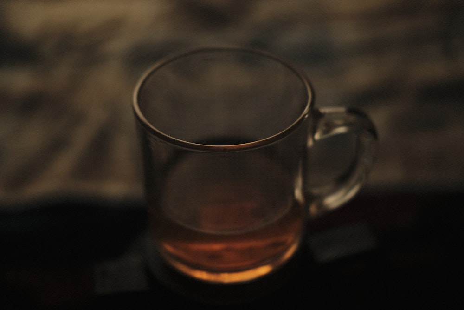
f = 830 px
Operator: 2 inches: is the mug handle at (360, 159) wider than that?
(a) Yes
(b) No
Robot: b
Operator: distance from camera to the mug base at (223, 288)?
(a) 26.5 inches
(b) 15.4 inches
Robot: b
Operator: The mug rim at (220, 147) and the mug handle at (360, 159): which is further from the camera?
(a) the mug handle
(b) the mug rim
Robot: a
